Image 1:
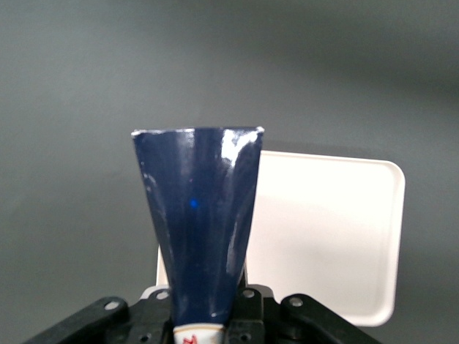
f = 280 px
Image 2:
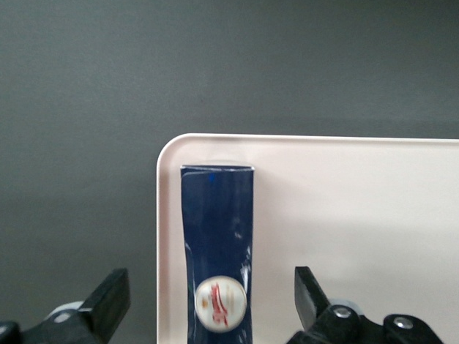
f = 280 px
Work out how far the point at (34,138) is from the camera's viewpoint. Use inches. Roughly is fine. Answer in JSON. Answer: {"answer_in": 11}
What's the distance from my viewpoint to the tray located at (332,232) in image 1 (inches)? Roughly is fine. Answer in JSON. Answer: {"answer_in": 17}
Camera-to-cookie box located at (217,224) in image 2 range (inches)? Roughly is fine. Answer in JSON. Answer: {"answer_in": 8}
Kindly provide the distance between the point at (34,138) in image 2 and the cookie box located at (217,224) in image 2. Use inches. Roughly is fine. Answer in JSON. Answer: {"answer_in": 8}
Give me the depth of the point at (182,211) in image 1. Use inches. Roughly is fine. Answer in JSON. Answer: {"answer_in": 4}
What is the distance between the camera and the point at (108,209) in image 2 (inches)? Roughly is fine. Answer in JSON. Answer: {"answer_in": 11}
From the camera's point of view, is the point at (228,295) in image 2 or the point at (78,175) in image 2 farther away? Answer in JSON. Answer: {"answer": "point at (78,175) in image 2"}
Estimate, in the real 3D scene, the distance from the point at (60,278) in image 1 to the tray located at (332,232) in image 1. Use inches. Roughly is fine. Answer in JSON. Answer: {"answer_in": 16}
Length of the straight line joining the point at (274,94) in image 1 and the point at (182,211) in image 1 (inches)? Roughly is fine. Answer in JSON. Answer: {"answer_in": 14}
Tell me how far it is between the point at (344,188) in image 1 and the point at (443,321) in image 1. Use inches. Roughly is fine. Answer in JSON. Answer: {"answer_in": 10}
